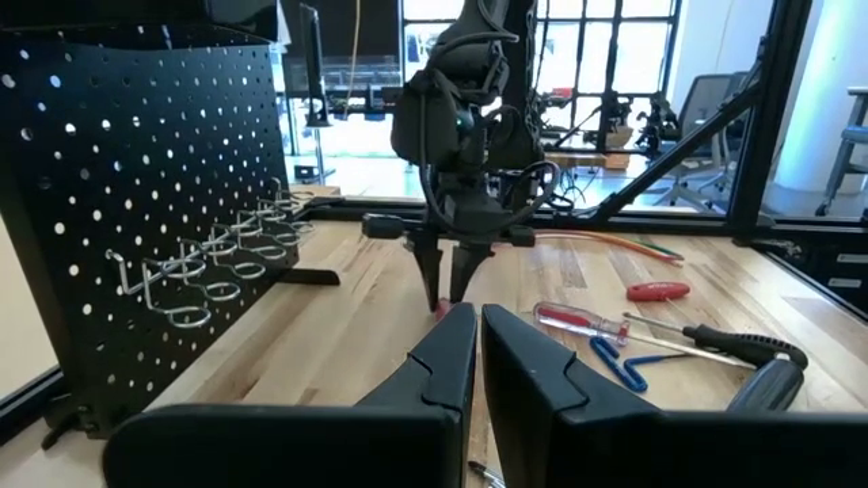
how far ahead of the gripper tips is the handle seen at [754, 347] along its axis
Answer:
253 mm
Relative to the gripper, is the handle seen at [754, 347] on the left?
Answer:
no
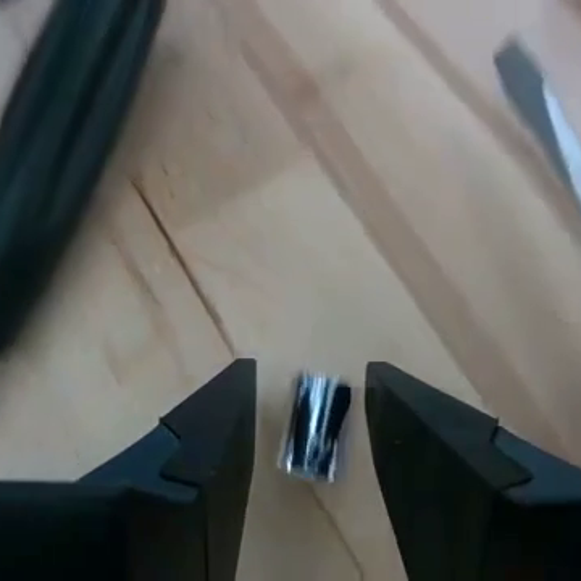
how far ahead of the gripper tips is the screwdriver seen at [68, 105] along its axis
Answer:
39 mm
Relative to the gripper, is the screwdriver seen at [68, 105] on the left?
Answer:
yes
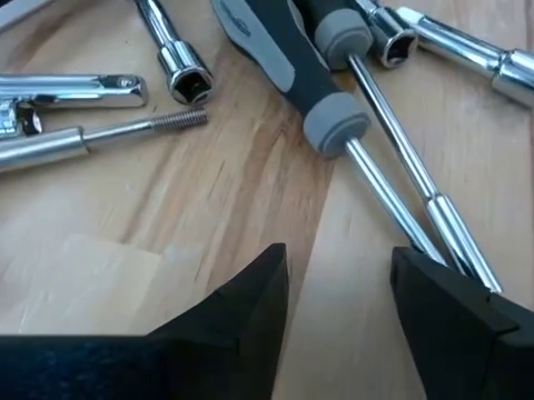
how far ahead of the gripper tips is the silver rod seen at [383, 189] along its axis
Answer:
7 mm
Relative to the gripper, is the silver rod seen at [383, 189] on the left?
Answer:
no
